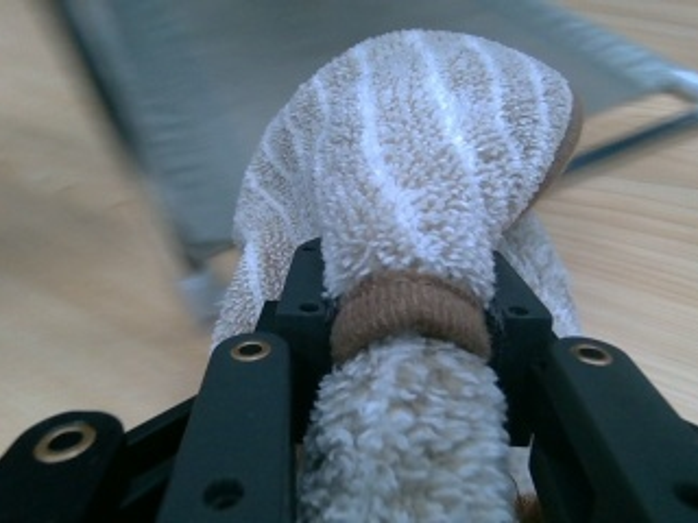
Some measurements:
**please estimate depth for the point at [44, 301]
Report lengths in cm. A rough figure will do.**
about 17 cm

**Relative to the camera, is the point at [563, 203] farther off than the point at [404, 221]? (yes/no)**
yes

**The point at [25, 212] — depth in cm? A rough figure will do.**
about 21 cm

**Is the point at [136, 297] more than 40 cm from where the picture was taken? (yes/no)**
no

